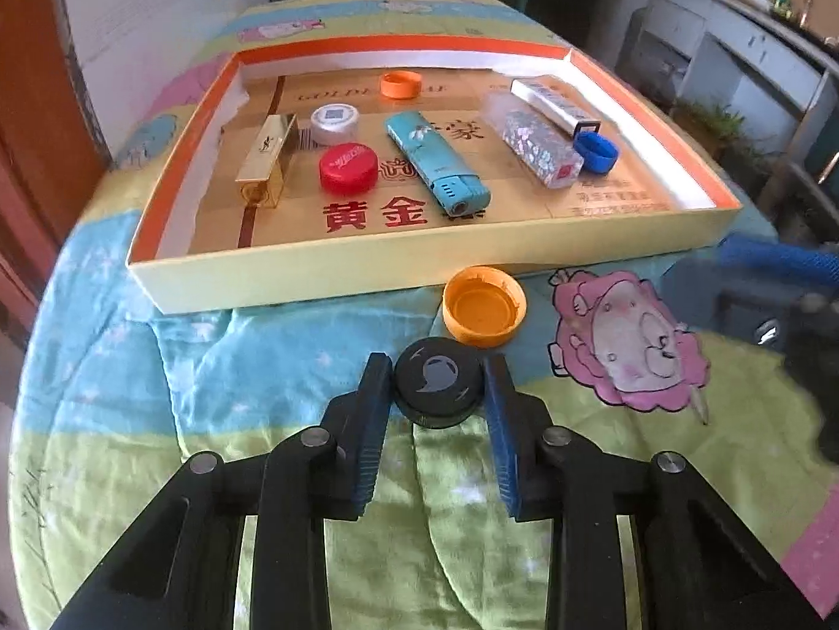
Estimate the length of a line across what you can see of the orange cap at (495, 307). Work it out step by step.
Physical size ≈ 3.1 cm
Endpoints: (443, 307), (526, 307)
Size in pixels = 526 - 443 = 83 px
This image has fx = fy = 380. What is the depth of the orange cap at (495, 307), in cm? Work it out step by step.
Distance from the camera = focal length · physical size / size in pixels = 380 · 3.1 / 83 = 14.2 cm
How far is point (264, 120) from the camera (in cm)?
21.9
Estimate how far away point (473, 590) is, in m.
0.082
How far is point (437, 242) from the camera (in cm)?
12.9
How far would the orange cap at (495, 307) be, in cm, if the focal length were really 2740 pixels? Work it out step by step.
Distance from the camera = focal length · physical size / size in pixels = 2740 · 3.1 / 83 = 102.3 cm
